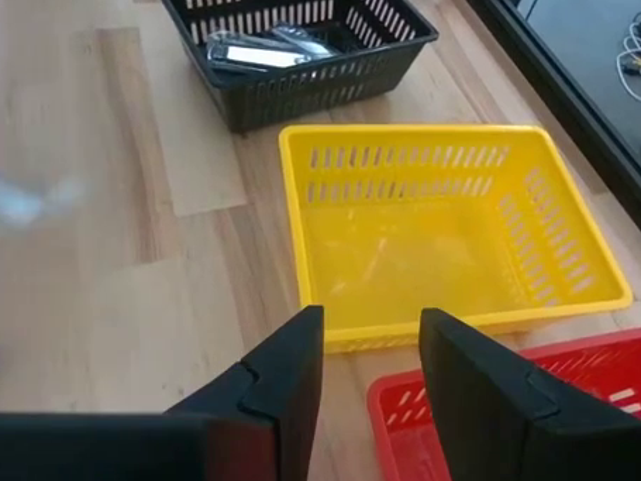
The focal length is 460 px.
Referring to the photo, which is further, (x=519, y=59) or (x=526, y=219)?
(x=519, y=59)

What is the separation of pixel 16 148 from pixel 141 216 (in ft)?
0.290

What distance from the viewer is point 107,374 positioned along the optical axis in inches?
8.36

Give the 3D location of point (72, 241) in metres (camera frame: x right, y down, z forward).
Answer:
(-0.130, 0.001, 0.245)

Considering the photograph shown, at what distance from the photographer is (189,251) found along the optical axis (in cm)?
25.1

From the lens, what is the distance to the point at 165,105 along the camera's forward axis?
306 mm

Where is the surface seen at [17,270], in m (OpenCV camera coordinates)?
(-0.152, 0.015, 0.233)

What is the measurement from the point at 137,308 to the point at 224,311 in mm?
43

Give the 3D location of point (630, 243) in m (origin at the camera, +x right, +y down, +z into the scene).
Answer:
(0.208, 0.002, 0.296)

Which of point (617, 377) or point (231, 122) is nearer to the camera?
point (617, 377)

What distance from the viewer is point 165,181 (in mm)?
273

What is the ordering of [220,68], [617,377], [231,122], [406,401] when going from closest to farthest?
[406,401] < [617,377] < [231,122] < [220,68]

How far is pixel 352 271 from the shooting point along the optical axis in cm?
25.5

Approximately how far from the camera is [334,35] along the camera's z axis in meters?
0.362

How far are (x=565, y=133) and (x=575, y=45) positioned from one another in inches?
79.39

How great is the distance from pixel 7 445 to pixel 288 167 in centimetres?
19.2

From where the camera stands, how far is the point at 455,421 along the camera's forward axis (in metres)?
0.082

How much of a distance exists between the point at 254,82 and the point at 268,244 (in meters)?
0.091

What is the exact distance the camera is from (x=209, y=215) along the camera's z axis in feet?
0.869

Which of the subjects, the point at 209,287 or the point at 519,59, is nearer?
the point at 209,287

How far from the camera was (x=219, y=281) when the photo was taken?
24.4 cm

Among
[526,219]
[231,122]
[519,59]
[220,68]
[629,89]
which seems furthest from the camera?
[629,89]

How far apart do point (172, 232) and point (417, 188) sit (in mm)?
144
